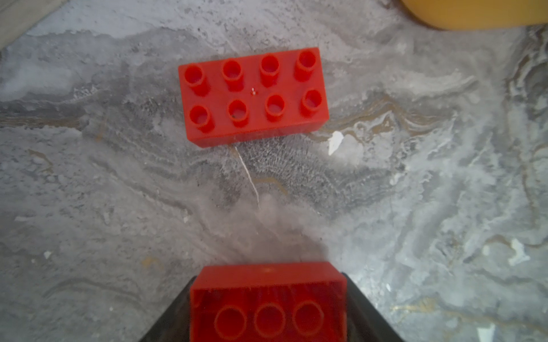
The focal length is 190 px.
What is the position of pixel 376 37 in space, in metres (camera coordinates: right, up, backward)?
(0.060, 0.073, -0.107)

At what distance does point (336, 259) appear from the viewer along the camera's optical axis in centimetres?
10.3

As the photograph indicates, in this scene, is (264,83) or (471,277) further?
(471,277)

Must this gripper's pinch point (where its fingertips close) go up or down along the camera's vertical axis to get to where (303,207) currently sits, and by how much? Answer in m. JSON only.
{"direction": "up", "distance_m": 0.035}

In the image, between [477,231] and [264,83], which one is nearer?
[264,83]

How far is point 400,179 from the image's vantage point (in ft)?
0.347

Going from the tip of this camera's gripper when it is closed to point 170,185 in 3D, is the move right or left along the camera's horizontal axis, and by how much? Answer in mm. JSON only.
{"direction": "left", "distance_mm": 51}

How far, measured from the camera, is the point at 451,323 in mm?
105

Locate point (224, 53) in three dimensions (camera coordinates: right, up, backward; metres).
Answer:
(-0.024, 0.062, -0.104)

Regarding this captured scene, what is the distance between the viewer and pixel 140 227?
0.329 feet

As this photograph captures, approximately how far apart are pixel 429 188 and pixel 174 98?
0.147 meters

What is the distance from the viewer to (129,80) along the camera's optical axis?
102 millimetres

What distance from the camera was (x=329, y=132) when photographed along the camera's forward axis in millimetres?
105

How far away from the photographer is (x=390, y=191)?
10.5 centimetres

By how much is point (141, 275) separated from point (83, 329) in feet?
0.126

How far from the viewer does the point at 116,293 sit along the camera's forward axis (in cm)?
9.9

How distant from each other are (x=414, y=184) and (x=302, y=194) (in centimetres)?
6.3

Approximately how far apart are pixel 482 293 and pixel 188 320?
0.153m

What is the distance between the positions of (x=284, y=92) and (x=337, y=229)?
7.1 cm

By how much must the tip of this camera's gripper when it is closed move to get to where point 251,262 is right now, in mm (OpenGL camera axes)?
(-8, 8, -8)

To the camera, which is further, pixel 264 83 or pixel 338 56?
pixel 338 56

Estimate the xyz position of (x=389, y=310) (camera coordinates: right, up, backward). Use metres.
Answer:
(0.065, -0.068, -0.104)

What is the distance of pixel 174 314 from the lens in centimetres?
6.9

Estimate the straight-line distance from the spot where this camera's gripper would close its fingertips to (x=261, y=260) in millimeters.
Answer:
13

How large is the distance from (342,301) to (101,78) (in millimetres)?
155
